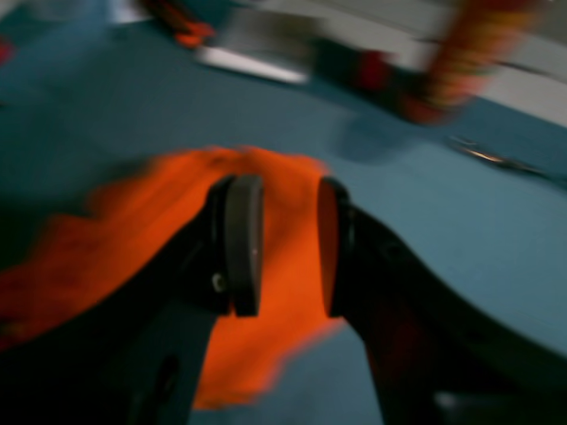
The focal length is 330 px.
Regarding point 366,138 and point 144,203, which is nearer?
point 144,203

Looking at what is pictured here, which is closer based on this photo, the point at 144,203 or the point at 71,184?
the point at 144,203

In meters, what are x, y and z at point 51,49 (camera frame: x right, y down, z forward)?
(-0.282, -0.199, 0.395)

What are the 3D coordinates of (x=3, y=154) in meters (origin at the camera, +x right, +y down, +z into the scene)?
(-0.293, -0.061, 0.340)

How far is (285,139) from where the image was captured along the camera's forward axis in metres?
0.343

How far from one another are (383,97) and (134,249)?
30.0cm

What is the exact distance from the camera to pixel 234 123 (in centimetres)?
35.3

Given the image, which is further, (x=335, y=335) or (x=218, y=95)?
(x=218, y=95)

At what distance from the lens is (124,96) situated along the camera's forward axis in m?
0.371

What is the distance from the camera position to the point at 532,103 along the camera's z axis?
36.2 centimetres

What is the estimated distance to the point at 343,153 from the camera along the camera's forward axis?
0.335 meters

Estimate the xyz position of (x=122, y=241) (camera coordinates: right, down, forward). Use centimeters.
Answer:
(-11.9, 2.2, 24.0)

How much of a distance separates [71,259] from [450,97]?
0.352 meters

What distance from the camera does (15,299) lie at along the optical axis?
245 mm

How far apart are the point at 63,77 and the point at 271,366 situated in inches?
15.52

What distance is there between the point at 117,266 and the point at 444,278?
0.868 feet

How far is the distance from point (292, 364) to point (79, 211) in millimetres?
244

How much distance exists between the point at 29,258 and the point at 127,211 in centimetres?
12.8

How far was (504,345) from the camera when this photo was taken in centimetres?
5.1

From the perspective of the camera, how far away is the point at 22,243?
11.86 inches

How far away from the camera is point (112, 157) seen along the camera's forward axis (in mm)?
340
